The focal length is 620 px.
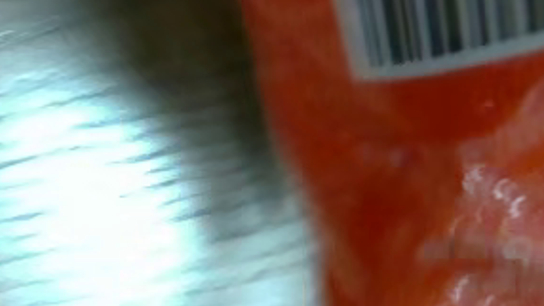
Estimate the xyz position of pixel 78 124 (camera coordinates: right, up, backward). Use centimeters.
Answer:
(-3.1, 0.4, -9.8)

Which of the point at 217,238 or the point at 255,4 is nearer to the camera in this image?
the point at 255,4

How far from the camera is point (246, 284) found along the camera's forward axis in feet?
0.383

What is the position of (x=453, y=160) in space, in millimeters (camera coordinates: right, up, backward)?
(30, -1, -105)

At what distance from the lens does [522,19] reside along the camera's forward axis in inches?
3.70

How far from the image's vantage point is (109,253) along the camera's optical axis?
11.0 centimetres

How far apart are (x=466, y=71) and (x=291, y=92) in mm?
27

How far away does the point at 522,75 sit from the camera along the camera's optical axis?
0.322 ft

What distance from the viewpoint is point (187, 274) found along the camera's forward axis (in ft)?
0.375

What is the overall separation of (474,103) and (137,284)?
67mm

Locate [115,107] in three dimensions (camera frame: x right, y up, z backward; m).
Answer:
(-0.025, 0.007, -0.097)

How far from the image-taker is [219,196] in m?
0.107

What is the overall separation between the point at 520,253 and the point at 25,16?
0.306 feet

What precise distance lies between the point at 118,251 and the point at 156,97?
0.031 metres

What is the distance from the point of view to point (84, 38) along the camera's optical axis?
9.2cm

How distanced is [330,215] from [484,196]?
2.7cm

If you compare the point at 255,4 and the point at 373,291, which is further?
the point at 373,291

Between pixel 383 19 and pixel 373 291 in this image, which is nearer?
pixel 383 19

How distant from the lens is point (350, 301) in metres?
0.119

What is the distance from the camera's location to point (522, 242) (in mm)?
113

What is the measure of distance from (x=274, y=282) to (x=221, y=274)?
0.034 feet
